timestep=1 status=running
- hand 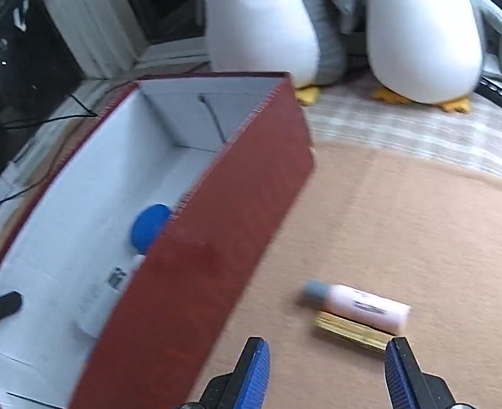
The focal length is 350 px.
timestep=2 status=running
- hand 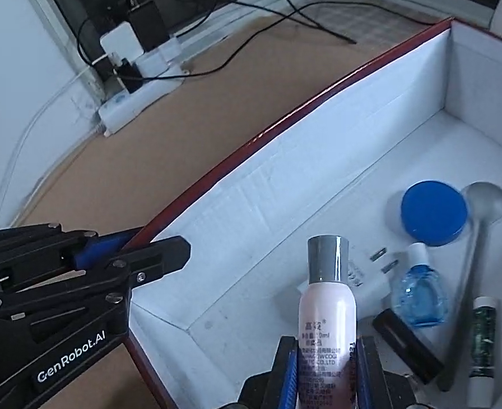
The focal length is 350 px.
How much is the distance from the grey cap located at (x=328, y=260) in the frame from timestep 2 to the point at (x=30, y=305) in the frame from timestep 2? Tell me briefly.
~0.11 meters
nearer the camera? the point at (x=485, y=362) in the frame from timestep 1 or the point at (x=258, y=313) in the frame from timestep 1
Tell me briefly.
Closer: the point at (x=485, y=362) in the frame from timestep 1
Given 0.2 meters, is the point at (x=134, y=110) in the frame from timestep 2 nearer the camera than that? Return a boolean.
false
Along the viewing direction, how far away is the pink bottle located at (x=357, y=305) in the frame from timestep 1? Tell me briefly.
Close to 0.20 meters.
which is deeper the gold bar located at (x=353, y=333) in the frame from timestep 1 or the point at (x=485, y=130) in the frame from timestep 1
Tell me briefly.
The point at (x=485, y=130) in the frame from timestep 1, by depth.
